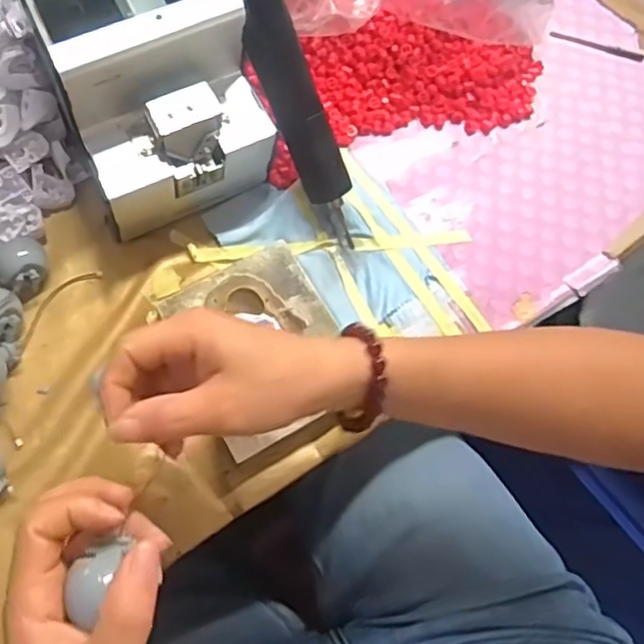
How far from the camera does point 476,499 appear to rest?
542 millimetres

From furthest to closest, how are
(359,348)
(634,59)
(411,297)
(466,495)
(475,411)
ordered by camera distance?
(634,59) → (466,495) → (411,297) → (475,411) → (359,348)

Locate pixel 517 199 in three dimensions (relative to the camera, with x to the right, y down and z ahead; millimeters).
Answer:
(152, -103, 531)

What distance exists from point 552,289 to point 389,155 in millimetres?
157

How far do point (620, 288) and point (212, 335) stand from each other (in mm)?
670

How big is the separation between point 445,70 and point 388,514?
35.6 centimetres

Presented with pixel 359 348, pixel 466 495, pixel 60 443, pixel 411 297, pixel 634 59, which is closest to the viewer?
pixel 359 348

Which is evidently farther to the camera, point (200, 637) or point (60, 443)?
point (200, 637)

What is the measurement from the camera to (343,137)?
0.510 metres

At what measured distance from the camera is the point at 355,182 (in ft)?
1.637

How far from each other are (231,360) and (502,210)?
0.310 meters

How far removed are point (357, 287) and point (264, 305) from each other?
0.080 meters

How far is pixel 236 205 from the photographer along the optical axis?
1.576 feet

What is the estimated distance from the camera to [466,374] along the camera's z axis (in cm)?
34.7

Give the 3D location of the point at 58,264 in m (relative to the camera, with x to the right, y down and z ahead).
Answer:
(-0.199, -0.043, 0.449)

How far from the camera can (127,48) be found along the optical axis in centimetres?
34.3

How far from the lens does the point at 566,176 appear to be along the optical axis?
1.805ft

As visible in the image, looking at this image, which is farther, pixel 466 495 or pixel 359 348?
pixel 466 495

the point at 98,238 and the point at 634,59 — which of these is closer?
the point at 98,238

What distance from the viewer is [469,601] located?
520 millimetres

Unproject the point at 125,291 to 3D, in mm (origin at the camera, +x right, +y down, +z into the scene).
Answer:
(-144, -23, 446)

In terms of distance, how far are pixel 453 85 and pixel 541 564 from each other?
382 mm

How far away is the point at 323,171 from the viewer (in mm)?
450
